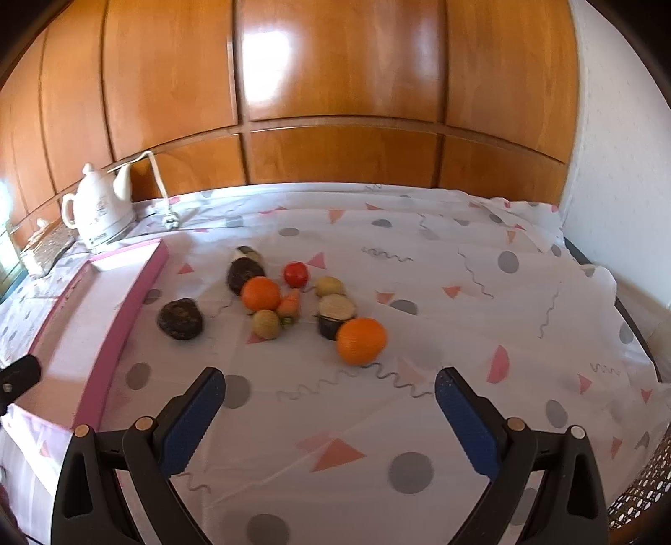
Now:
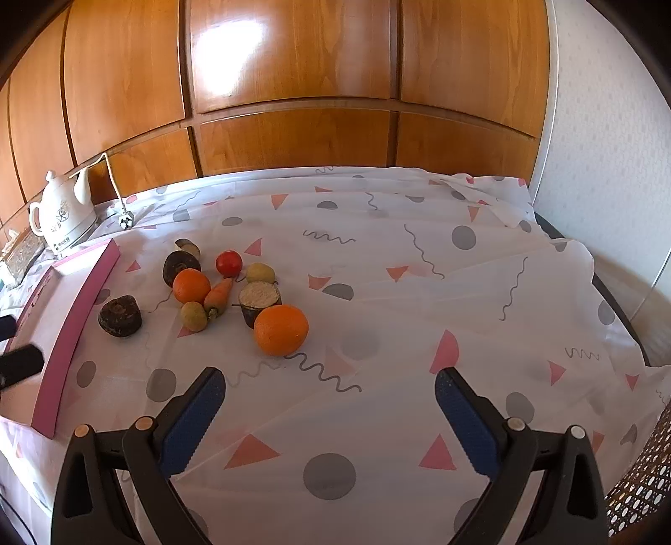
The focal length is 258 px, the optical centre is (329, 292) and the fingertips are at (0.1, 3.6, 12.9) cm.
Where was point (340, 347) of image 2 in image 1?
[410, 358]
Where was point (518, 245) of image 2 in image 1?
[554, 271]
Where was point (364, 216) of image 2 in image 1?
[417, 236]
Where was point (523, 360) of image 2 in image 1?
[558, 372]
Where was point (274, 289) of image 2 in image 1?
[350, 302]
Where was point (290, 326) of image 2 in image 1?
[374, 338]
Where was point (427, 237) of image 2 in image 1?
[476, 260]
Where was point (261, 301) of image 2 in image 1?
[341, 313]
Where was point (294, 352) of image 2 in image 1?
[370, 362]
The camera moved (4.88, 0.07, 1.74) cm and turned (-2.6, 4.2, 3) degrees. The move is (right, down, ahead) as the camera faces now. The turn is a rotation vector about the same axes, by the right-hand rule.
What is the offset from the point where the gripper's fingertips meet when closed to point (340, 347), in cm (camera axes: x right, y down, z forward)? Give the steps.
In image 1: (410, 358)
Lens distortion: too large to triangulate
Depth ~ 19.7 cm
Right of the camera = (x - centre x) * depth / focal length = (340 - 329) * 19.7 / 258 = 0.8 cm
Down from the camera = (y - centre y) * depth / focal length = (347 - 292) * 19.7 / 258 = 4.2 cm
Offset = (right, down, depth) - fingertips = (0.8, 4.2, 19.7) - (0.1, 3.6, 12.9) = (0.7, 0.6, 6.8) cm
Would closing now pinch that exact spot? no
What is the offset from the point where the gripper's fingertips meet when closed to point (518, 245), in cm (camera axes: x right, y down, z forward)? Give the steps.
In image 1: (554, 271)
Lens distortion: too large to triangulate
Depth ~ 24.3 cm
Right of the camera ~ 22.5 cm
Down from the camera ~ -5.6 cm
Offset = (right, down, depth) - fingertips = (22.5, -5.6, 24.3) - (0.1, 3.6, 12.9) = (22.4, -9.2, 11.4) cm
Would closing now pinch that exact spot? no
